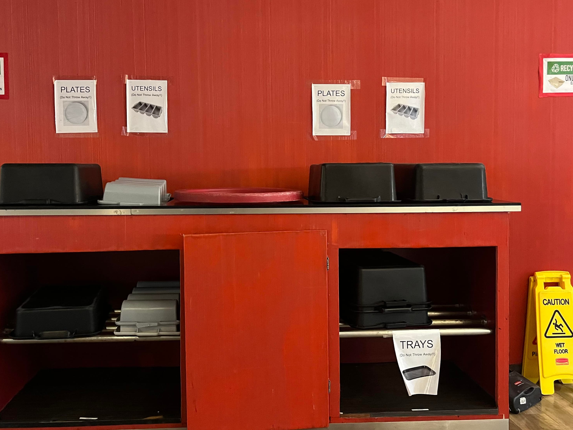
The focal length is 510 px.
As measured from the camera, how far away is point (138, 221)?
216 cm

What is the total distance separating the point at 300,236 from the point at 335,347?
0.52 m

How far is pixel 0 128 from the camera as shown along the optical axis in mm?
2654

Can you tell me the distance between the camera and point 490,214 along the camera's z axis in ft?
7.61

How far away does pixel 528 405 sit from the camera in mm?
2757

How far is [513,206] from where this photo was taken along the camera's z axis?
231 cm

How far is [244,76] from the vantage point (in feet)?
9.12

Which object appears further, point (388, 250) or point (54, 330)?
point (388, 250)

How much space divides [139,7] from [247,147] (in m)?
0.96

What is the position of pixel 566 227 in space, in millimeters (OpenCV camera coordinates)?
(1630, 70, 3078)

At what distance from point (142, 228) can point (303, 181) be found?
3.41 ft

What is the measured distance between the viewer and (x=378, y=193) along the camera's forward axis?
2.35m

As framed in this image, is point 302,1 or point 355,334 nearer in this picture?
point 355,334

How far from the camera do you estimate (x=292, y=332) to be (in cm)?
221

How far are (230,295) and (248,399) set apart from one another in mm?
453

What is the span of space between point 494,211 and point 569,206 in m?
1.04

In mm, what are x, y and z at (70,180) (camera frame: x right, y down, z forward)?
(-958, -151, 2196)

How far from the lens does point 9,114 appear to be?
266 cm

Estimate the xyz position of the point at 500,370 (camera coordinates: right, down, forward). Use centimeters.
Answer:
(96, 70, 240)

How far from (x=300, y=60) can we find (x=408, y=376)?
1712mm
